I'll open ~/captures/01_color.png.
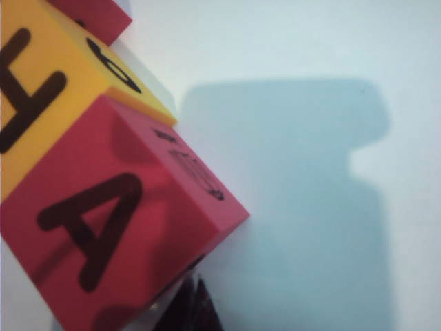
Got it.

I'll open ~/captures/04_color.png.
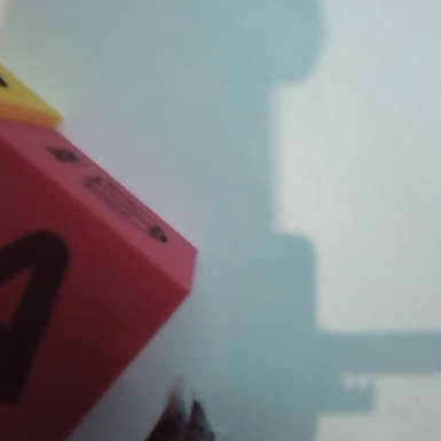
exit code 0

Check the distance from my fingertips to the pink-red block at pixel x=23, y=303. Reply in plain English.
Distance from the fingertips to the pink-red block at pixel x=23, y=303: 1.4 inches.
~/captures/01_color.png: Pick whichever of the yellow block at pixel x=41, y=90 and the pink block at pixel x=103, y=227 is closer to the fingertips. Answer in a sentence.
Of the yellow block at pixel x=41, y=90 and the pink block at pixel x=103, y=227, the manipulator's fingertips sit nearer to the pink block.
